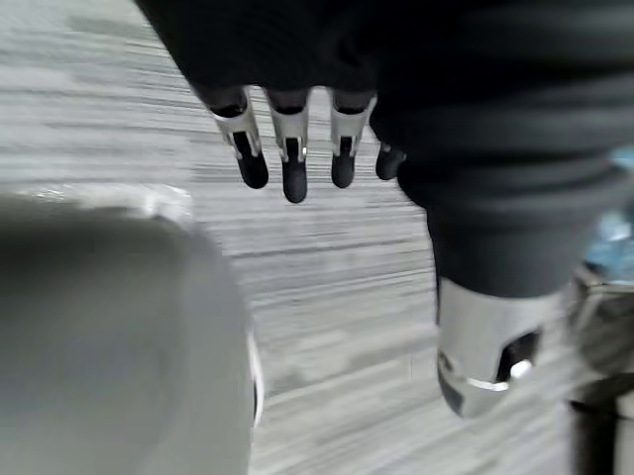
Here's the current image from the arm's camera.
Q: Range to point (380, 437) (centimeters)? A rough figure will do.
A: 67
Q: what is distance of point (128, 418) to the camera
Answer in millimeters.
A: 141
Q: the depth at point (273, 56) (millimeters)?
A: 65
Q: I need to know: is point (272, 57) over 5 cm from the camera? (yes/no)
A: Yes
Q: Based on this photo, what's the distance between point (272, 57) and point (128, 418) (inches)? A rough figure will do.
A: 7
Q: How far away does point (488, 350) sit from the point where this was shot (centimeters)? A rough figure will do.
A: 6
